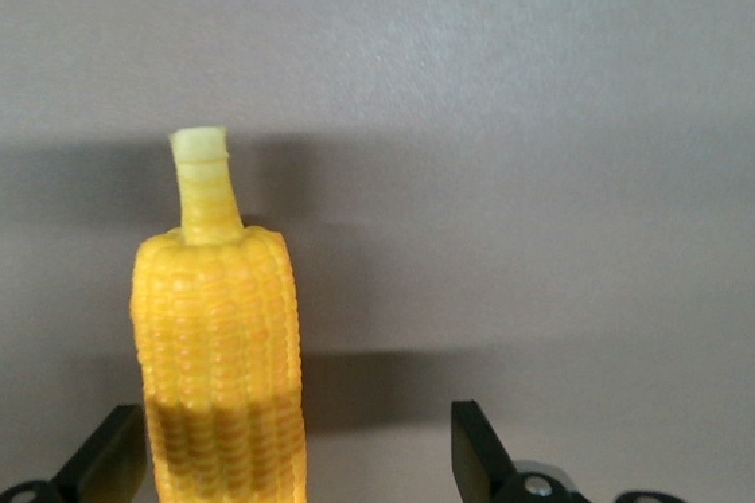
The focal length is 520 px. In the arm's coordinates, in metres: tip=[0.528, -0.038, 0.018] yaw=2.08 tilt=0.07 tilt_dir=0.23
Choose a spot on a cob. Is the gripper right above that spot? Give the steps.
Cob: pixel (221, 379)
Spot straight below the gripper: (300, 409)
Gap right in the image ≈ -0.020 m
Gap up in the image ≈ 0.020 m
Image right, in the arm's axes = (cos(yaw), sin(yaw)) = (cos(2.08), sin(2.08)) = (-0.487, 0.873)
Image up, in the arm's axes = (-sin(yaw), cos(yaw)) = (-0.873, -0.487)
Move = gap right * image right + gap up * image up = -0.020 * (-0.487, 0.873) + 0.020 * (-0.873, -0.487) = (-0.008, -0.027) m
New position = tip + move = (0.528, -0.038) + (-0.008, -0.027) = (0.520, -0.065) m
Length of the move = sqrt((-0.008)^2 + (-0.027)^2) = 0.028 m
Lined up (within 0.02 m)? 0.028 >= 0.02, so no
